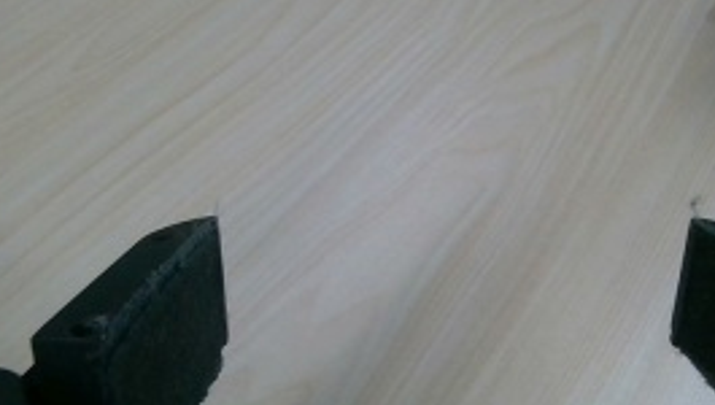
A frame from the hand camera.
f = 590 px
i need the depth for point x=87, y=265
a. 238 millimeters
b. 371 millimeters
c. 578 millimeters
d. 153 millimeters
a
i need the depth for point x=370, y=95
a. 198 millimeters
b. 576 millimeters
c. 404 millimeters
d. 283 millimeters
d
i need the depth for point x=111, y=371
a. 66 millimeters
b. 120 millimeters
a
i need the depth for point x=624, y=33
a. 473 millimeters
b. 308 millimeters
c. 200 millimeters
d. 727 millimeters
b
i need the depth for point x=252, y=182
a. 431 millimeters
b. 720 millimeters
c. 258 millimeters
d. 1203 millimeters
c
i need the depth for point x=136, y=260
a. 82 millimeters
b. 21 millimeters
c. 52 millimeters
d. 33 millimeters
a
